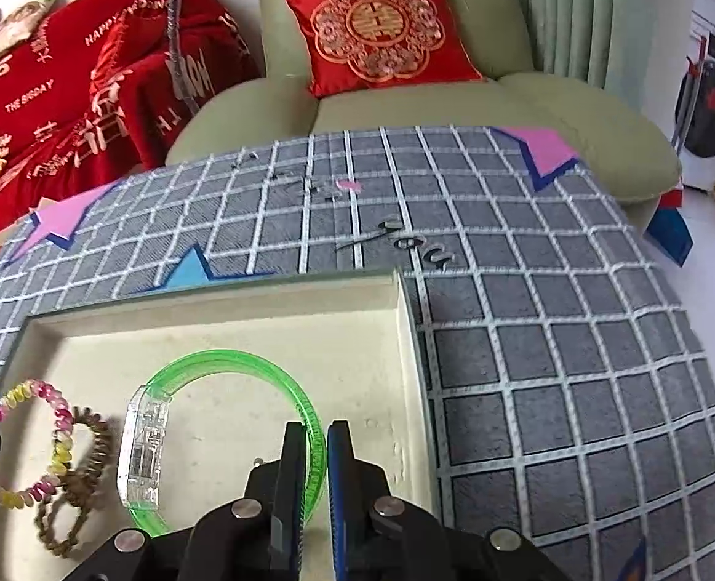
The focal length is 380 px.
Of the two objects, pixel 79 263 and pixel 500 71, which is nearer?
pixel 79 263

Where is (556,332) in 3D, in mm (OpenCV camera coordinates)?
(126, 22, 215)

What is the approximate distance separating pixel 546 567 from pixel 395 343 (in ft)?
0.544

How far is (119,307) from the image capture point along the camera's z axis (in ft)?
0.708

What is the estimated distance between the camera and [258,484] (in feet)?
0.276

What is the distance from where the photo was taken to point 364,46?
0.743 m

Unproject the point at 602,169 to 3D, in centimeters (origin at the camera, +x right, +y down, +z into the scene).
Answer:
(41.9, -21.7, 52.4)

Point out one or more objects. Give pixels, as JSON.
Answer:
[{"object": "green bangle", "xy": [255, 359]}, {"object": "clear clasp block", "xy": [144, 448]}]

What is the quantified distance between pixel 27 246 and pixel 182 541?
1.626 ft

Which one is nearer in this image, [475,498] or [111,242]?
[475,498]

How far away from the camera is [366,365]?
0.677 ft

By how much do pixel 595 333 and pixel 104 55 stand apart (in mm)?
1156

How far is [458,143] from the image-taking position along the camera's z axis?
1.212 feet

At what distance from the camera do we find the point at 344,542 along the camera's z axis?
65 millimetres

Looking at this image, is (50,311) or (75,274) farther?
(75,274)

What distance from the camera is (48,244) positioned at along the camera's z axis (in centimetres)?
33.7

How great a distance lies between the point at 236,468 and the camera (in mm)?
169

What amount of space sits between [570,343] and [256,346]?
19.5cm
